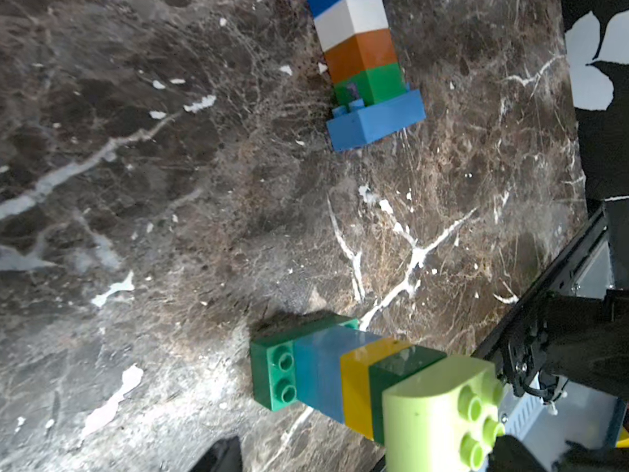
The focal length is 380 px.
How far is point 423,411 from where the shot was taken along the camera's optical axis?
0.128 m

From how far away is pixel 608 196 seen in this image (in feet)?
1.958

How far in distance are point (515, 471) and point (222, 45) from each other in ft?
0.696

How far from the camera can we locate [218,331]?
0.671 ft

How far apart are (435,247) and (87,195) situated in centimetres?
24.6

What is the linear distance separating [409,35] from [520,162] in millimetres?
212

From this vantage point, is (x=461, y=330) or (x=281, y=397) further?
(x=461, y=330)

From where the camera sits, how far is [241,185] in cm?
21.3

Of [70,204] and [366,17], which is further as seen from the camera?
[366,17]

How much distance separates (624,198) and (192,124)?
2.284 feet

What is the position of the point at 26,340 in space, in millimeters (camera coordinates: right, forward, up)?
(-109, 160, -37)

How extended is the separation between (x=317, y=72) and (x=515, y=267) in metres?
0.303

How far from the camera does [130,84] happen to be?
0.183 m

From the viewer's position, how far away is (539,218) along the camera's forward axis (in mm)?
445

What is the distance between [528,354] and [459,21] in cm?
33.3

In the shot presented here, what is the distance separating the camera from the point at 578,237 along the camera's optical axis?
0.525 meters

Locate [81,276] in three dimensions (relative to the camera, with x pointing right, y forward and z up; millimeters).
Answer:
(-95, 171, -16)

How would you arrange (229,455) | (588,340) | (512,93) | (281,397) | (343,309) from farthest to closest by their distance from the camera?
(512,93)
(343,309)
(281,397)
(588,340)
(229,455)

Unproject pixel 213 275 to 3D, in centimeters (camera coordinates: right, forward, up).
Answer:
(-5.0, 20.3, -1.9)

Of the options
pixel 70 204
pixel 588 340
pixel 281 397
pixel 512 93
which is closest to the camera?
pixel 588 340

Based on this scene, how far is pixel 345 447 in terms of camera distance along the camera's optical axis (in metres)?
0.255

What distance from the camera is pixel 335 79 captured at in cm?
24.6

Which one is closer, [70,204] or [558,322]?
[70,204]
